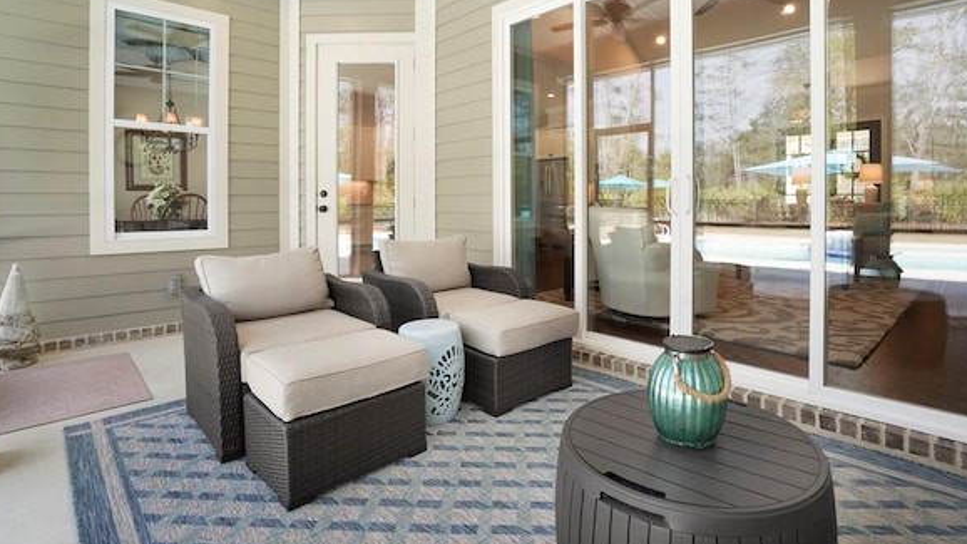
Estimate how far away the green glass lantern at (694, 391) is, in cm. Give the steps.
Edges: (690, 335), (691, 448)
Actual size: about 31.6 cm
Size in pixels = sqrt((691 - 690)^2 + (448 - 335)^2) = 113 px
Focal length: about 500 px
Depth = focal length * actual size / size in pixels = 500 * 31.6 / 113 = 139.8 cm
